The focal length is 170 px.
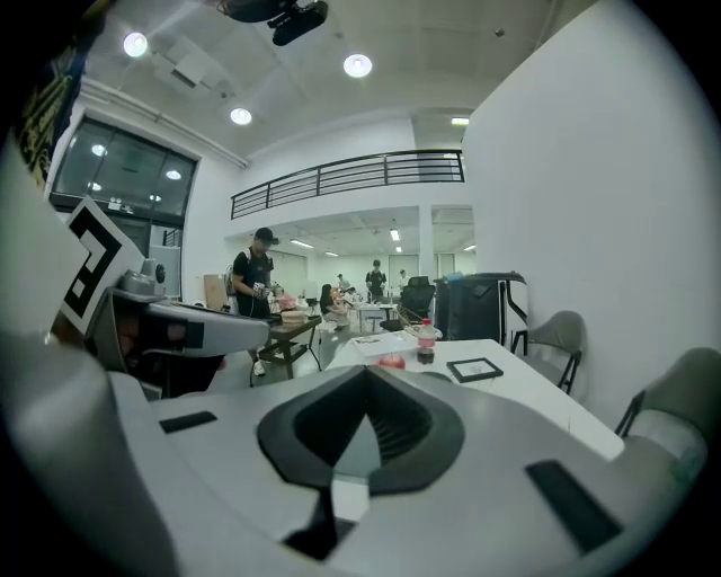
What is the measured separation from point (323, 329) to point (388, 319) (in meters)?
1.707

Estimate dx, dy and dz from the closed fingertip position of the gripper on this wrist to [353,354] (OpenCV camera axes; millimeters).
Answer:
(-43, 225, 541)

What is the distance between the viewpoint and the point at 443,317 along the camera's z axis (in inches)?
83.66

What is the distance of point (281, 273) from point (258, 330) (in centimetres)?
696.4

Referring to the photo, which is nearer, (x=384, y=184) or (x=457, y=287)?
(x=457, y=287)

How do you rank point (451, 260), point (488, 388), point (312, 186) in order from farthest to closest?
1. point (451, 260)
2. point (312, 186)
3. point (488, 388)

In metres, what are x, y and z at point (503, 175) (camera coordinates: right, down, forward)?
(1.582, -1.260, 1.446)

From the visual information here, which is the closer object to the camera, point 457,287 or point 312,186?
point 457,287

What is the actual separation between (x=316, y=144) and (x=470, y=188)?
3705mm

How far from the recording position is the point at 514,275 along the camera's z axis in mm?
1205

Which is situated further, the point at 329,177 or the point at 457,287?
the point at 329,177

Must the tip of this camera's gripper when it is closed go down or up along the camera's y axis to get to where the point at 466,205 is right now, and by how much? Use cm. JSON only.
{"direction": "up", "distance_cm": 143.7}

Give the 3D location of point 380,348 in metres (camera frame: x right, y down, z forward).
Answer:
(0.051, 0.228, 0.581)

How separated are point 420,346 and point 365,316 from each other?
103.74 inches

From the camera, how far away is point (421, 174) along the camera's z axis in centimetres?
289.8

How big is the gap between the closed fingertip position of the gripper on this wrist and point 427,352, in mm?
522

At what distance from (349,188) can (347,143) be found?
4.248ft

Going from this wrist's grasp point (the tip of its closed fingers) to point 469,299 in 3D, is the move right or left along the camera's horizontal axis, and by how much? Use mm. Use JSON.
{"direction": "right", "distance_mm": 852}

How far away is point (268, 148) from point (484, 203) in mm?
5534

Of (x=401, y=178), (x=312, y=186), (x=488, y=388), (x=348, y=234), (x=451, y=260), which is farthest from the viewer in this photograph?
(x=451, y=260)

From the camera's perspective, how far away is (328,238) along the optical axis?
534.8 centimetres

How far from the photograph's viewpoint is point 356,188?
10.187 ft

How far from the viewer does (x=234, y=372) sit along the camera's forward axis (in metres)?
1.537

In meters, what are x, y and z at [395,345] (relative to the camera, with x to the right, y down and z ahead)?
(0.113, 0.228, 0.612)

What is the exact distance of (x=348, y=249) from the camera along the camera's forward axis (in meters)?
6.102

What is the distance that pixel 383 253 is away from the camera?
21.881ft

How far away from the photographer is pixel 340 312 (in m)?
3.533
